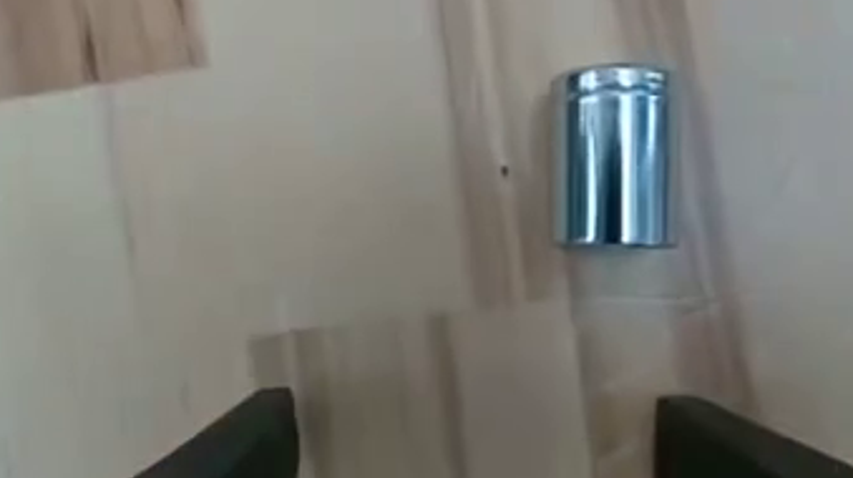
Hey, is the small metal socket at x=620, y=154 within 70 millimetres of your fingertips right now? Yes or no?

yes

